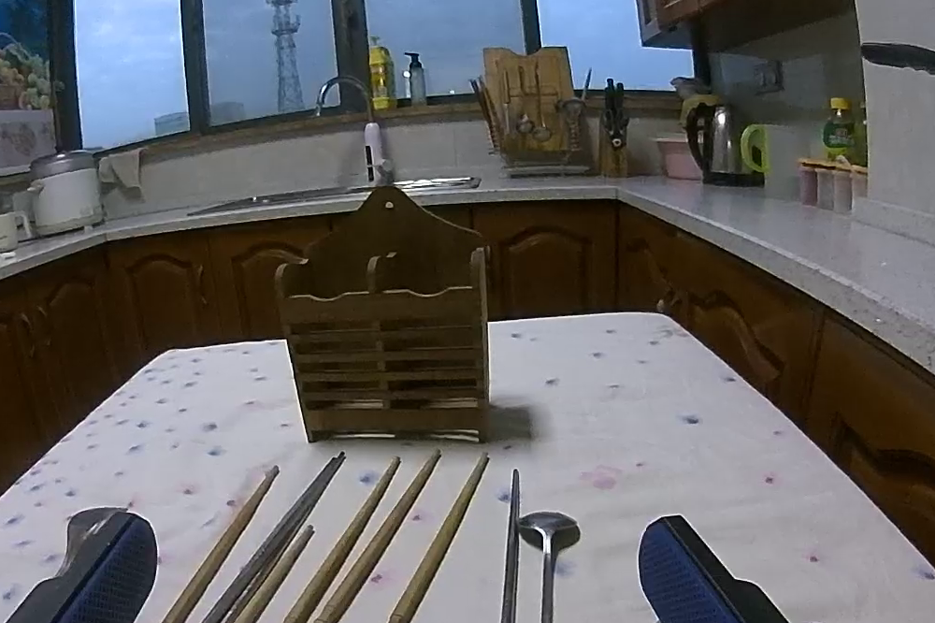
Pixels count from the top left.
Operator: Which half of the picture (left or right) would you mask so that the kettle disappears?
Robot: right
Operator: Is it true that the kettle is anywhere but the right half of the image?
Robot: no
